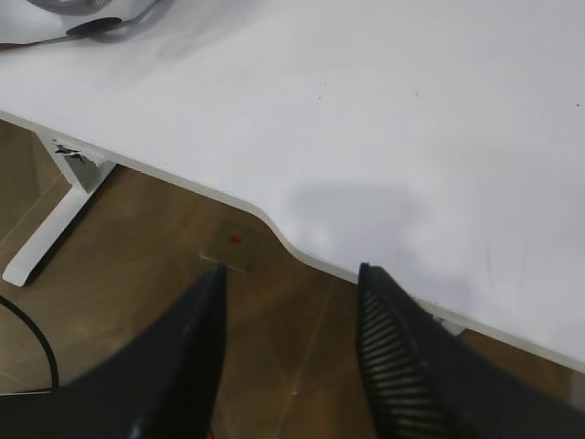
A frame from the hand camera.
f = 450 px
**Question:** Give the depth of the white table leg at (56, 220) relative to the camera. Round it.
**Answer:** 47 inches

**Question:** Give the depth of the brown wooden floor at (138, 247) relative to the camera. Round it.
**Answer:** 47 inches

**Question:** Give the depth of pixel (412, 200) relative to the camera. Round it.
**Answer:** 15 inches

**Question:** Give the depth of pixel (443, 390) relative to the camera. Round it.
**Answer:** 3 inches

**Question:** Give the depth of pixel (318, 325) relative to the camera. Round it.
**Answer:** 44 inches

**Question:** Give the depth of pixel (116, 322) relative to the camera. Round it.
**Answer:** 43 inches

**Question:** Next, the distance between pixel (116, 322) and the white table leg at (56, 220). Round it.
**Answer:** 13 inches

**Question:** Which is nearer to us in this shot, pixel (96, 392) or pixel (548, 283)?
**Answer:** pixel (96, 392)

